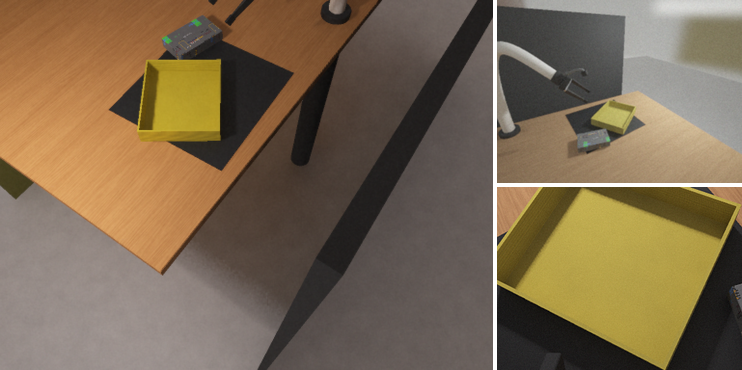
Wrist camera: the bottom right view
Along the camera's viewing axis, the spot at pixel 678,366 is 0.28 m out.
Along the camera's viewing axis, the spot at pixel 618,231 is 0.35 m out.
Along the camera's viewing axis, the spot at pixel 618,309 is 0.31 m out.
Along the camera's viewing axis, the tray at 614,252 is 0.34 m out.
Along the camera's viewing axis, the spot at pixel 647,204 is 0.36 m out.
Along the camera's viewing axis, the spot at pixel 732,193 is 0.34 m out.
